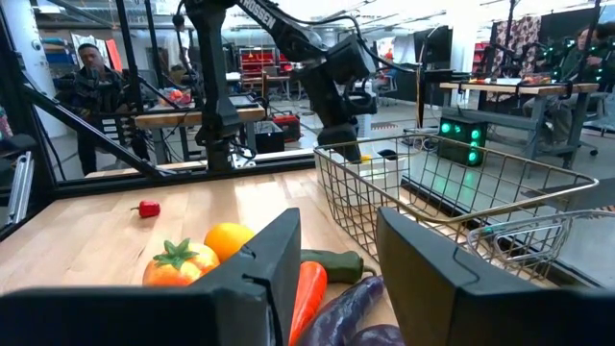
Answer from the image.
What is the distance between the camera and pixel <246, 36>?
The camera is separated from pixel <246, 36> by 4616 mm.
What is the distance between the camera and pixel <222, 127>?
The camera is separated from pixel <222, 127> by 723 mm.
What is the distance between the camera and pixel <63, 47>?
The camera is separated from pixel <63, 47> by 4245 mm.
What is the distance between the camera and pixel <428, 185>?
The camera is separated from pixel <428, 185> by 693 mm.
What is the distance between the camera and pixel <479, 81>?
The camera is separated from pixel <479, 81> by 3236 mm.
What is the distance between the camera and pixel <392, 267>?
The camera is separated from pixel <392, 267> by 89 mm.
